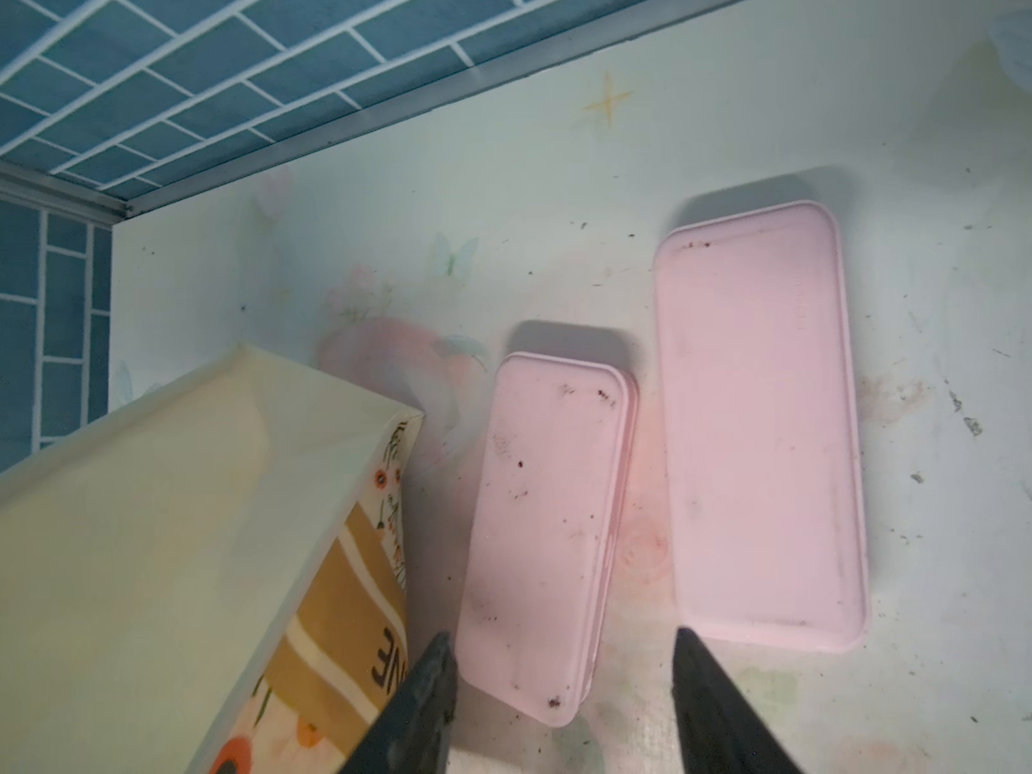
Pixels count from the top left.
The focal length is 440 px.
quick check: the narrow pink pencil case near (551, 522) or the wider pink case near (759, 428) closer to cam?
The wider pink case.
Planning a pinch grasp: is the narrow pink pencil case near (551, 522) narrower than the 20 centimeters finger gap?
Yes.
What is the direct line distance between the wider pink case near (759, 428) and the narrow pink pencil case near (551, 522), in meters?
0.124 meters.
